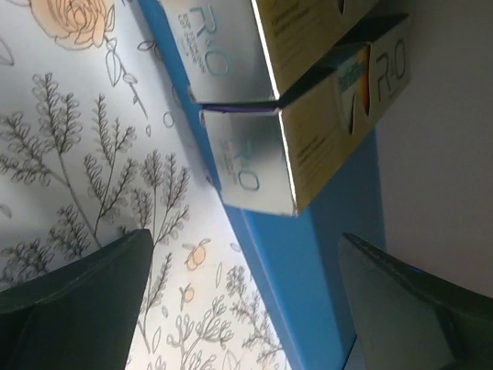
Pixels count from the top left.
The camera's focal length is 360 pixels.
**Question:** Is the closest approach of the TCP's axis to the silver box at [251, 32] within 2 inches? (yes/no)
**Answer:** no

